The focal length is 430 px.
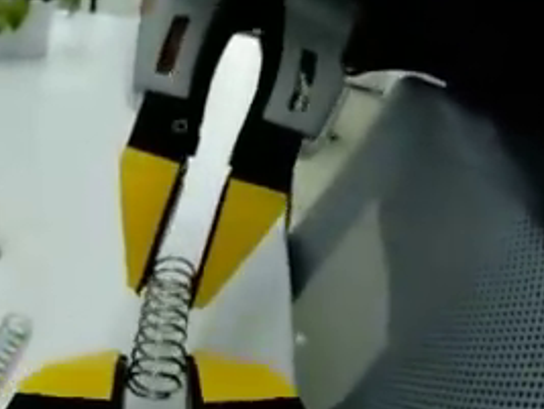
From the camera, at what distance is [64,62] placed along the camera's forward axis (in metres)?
0.776

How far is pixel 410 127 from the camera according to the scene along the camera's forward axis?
288 millimetres

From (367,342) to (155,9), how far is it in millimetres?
203

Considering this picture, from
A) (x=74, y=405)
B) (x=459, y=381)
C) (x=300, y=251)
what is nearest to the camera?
(x=74, y=405)

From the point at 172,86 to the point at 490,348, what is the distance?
0.171m

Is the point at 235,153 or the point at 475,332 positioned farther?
the point at 475,332

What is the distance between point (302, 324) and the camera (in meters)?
0.292

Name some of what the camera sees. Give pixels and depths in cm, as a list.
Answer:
- spring (164, 320): 12.5 cm

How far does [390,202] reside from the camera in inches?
10.89

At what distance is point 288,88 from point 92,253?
0.645 ft

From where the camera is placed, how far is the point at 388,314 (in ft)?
0.768

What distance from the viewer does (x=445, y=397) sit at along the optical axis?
17.1 cm

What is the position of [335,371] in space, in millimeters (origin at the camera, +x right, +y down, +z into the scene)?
(41, 98, 240)

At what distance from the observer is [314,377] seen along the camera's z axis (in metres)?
0.247

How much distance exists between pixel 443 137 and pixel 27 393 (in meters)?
0.255

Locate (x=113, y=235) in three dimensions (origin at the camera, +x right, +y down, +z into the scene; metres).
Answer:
(-0.116, 0.024, 0.302)

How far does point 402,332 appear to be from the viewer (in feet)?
0.714

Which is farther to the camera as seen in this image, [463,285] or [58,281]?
[58,281]
